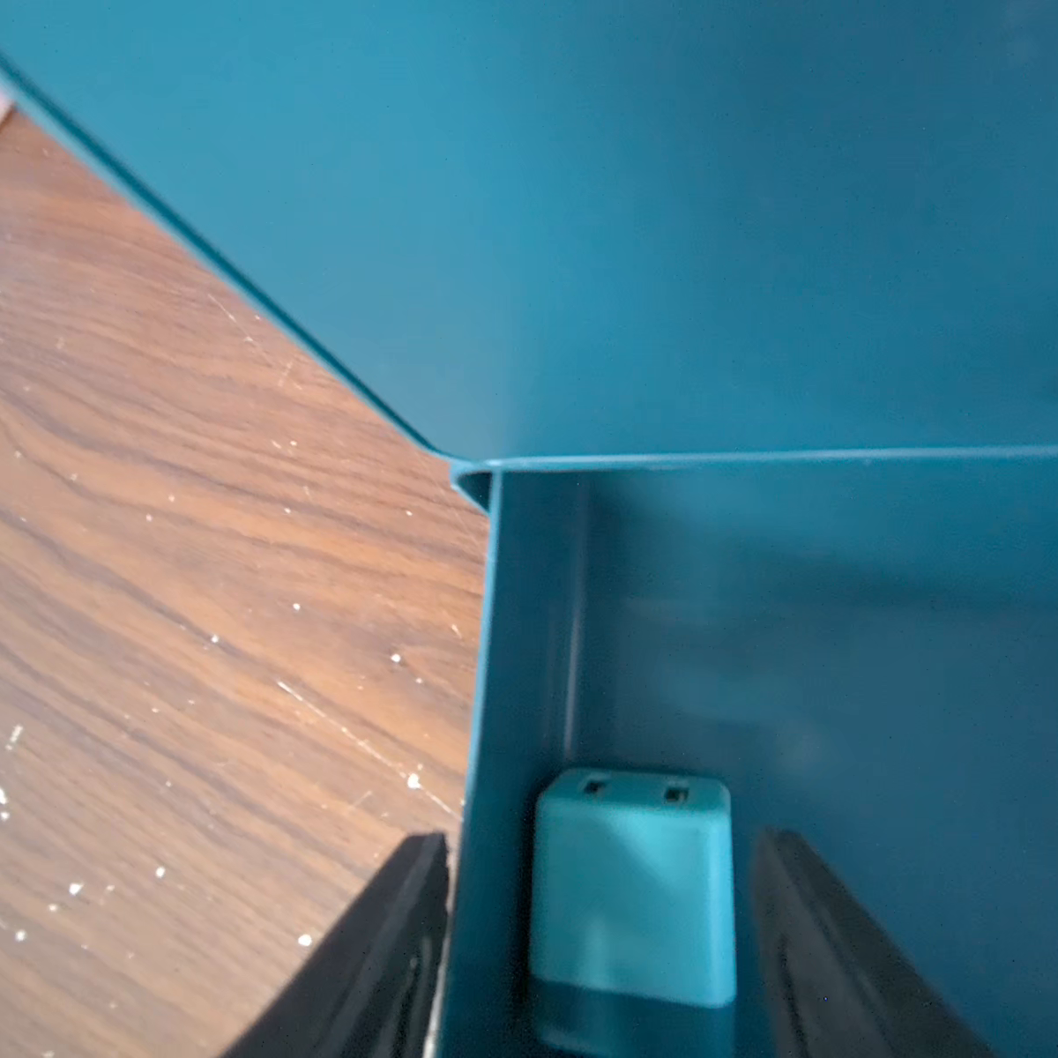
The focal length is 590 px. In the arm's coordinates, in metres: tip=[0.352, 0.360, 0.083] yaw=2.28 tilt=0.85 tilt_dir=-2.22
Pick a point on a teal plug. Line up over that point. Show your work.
Teal plug: pixel (630, 902)
Spot straight below the gripper: (621, 854)
Error right in the picture ~ 0.001 m
Error up in the picture ~ -0.008 m
Picture right, in the arm's axes = (cos(yaw), sin(yaw)) = (cos(2.28), sin(2.28)) = (-0.651, 0.759)
Picture up, in the arm's axes = (-sin(yaw), cos(yaw)) = (-0.759, -0.651)
Move = error right * picture right + error up * picture up = 0.001 * (-0.651, 0.759) + (-0.008) * (-0.759, -0.651) = (0.005, 0.006) m
Target = tip + move = (0.352, 0.360) + (0.005, 0.006) = (0.357, 0.366) m
Distance to move = sqrt(0.005**2 + 0.006**2) = 0.008 m
Already lined up (within 0.02 m)? 0.008 < 0.02, so yes
